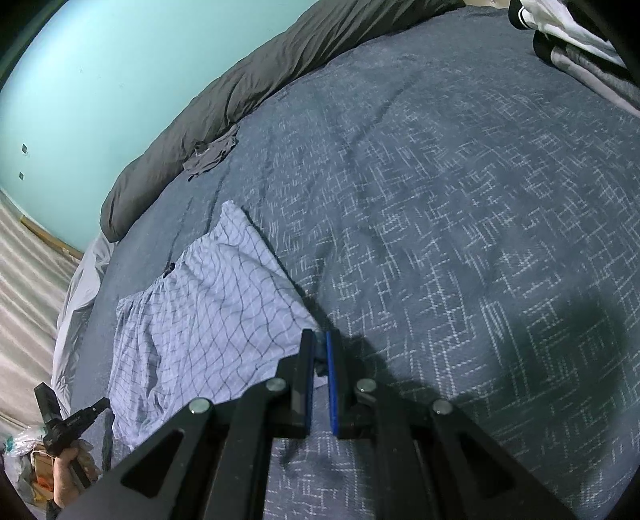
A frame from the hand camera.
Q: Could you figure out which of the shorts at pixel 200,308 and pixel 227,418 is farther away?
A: The shorts at pixel 200,308.
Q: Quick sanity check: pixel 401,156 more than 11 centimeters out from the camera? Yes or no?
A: Yes.
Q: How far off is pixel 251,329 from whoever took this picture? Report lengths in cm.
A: ~16.3 centimeters.
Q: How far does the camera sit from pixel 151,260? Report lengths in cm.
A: ~42.6 centimeters.
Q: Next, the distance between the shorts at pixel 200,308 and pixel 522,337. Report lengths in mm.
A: ~239 millimeters.
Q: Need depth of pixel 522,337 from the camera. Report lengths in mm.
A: ~76 millimeters.
